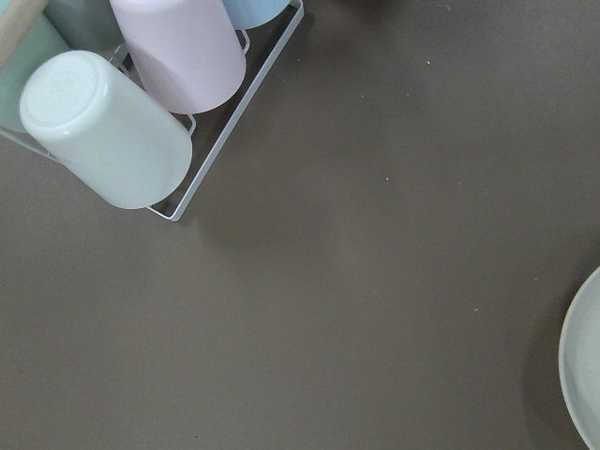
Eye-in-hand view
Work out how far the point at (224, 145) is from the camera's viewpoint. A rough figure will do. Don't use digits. three hundred eighty-five millimetres
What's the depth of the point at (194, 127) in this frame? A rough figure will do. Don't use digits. three hundred eighty-seven millimetres
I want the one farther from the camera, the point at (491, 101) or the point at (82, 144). the point at (491, 101)
